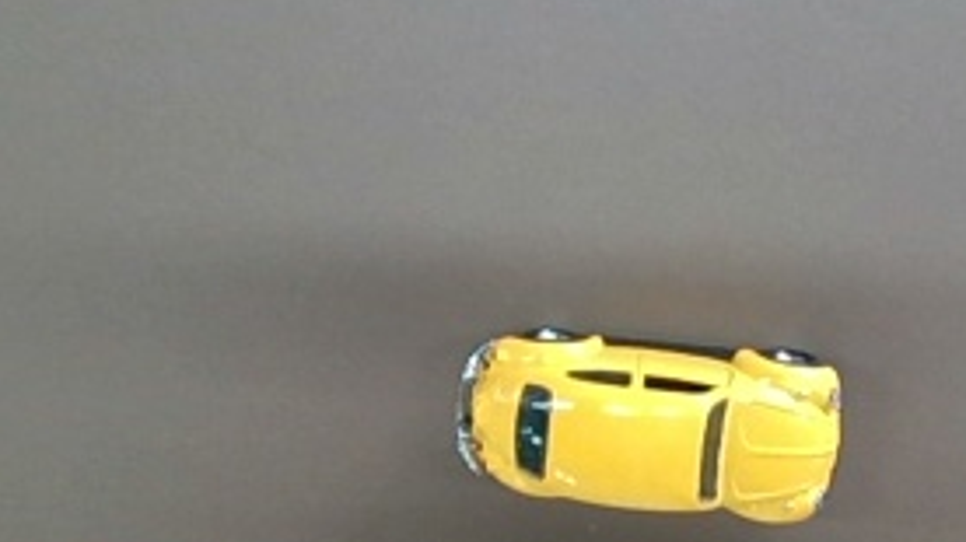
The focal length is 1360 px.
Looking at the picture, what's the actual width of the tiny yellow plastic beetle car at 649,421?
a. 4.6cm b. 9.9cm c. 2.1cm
a
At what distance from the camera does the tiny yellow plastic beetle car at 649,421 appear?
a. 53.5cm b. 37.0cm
b
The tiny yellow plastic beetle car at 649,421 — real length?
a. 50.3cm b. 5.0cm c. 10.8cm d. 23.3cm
c
